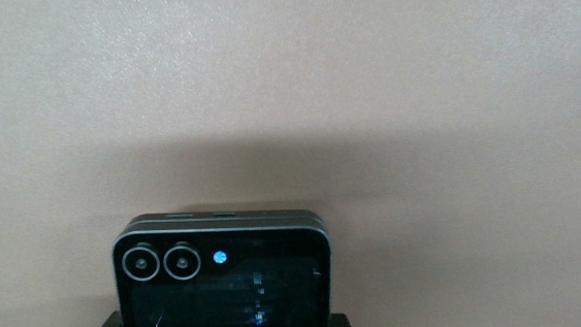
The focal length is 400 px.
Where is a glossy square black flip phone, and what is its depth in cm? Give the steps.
Pixel: (224, 291)
Edges: (121, 316), (329, 314)
Size in pixels = √((329 - 121)² + (316 - 314)²) = 208 px
Actual size ≈ 7.3 cm
Distance from the camera = focal length · actual size / size in pixels = 400 · 7.3 / 208 = 14.0 cm
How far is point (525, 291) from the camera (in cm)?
19.3
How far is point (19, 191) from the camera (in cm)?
17.0
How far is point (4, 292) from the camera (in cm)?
17.8
